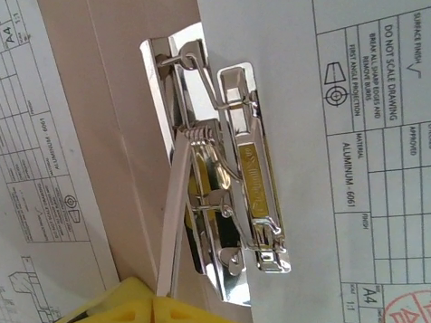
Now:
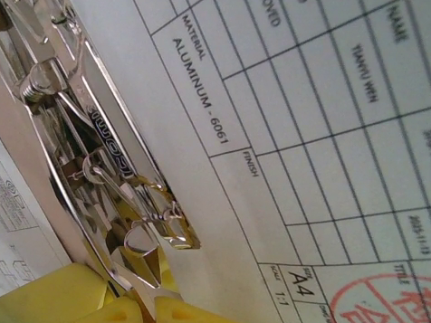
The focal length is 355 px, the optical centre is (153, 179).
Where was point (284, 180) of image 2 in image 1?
[384, 233]
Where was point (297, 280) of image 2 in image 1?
[368, 293]
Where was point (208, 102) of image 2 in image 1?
[351, 182]
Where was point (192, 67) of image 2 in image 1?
[349, 160]
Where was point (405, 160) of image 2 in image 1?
out of view
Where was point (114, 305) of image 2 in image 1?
on the gripper
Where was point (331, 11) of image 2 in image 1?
out of view
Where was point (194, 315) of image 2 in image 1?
on the gripper
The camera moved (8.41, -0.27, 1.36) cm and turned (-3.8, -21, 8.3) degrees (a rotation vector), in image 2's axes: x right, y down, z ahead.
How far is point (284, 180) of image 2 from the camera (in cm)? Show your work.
Match in image 1: (384, 233)
Lens distortion: small
Corrected for the turn = (384, 233) rotated by (3.8, 21, -8.3) degrees = (647, 167)
Shift in x = 647 - 284 = 363 px
Pixels from centre = 647 - 153 = 494 px
Depth = (focal length * move right - pixels from centre * move ahead) / shift = (355 * 8.41 - 494 * 1.36) / 363 = (2985.55 - 671.84) / 363 = 2313.71 / 363 = 6.4 cm
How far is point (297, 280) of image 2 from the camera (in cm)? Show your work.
Match in image 1: (368, 293)
Lens distortion: small
Corrected for the turn = (368, 293) rotated by (3.8, 21, -8.3) degrees = (623, 252)
Shift in x = 623 - 297 = 326 px
Pixels from centre = 623 - 153 = 470 px
Depth = (focal length * move right - pixels from centre * move ahead) / shift = (355 * 8.41 - 470 * 1.36) / 326 = (2985.55 - 639.2) / 326 = 2346.35 / 326 = 7.2 cm
